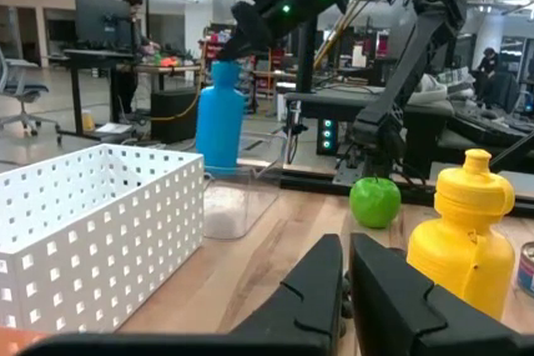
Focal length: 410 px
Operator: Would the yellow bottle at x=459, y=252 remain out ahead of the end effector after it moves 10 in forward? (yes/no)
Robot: no
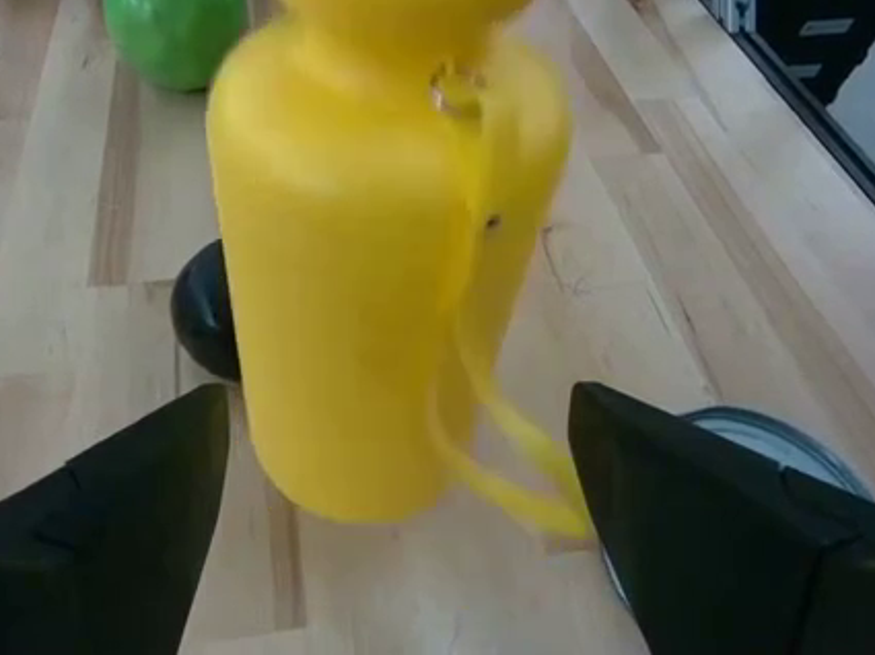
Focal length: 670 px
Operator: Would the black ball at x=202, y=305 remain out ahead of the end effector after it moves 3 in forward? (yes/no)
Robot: yes
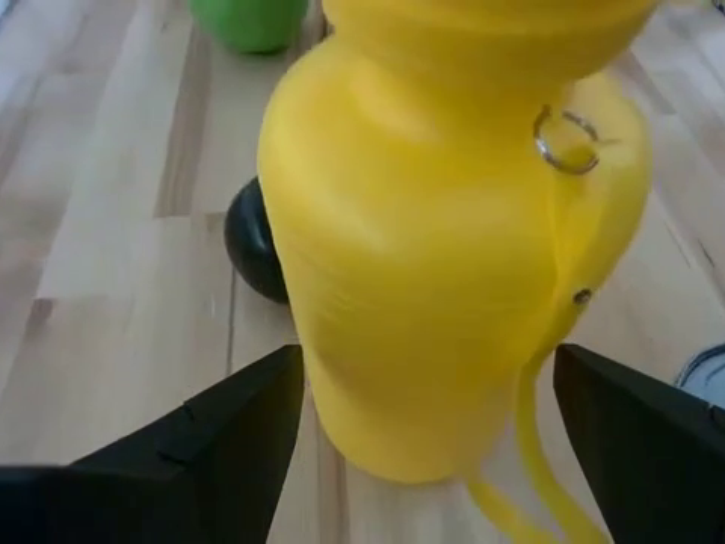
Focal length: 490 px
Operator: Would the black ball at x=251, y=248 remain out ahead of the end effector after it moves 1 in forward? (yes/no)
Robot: yes
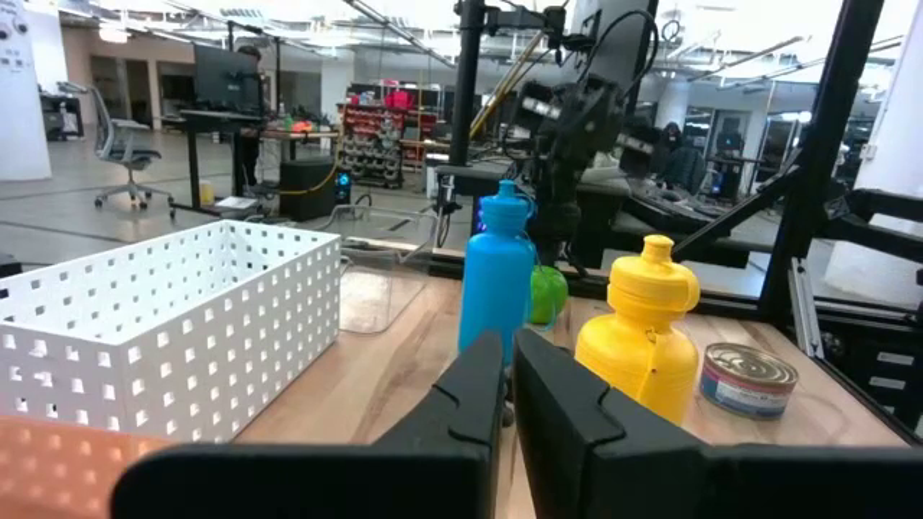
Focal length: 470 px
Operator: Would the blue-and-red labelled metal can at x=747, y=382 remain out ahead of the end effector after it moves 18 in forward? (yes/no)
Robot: no
